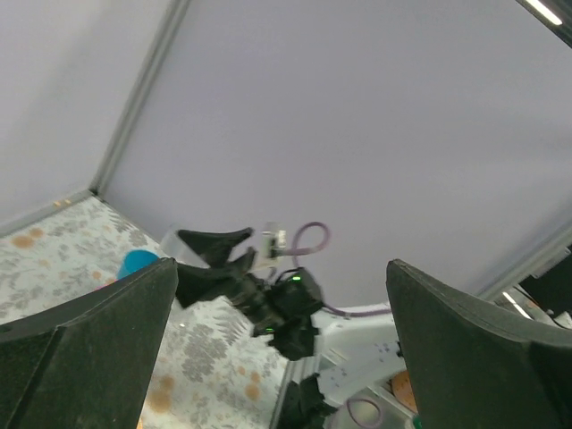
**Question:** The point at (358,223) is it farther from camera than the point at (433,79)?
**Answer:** Yes

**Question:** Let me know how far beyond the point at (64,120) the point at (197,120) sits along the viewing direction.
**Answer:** 17.5 centimeters

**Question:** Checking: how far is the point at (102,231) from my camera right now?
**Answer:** 90.3 centimeters

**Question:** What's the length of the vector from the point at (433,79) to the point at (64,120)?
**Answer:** 79.0 centimeters

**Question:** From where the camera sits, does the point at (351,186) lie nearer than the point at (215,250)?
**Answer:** No

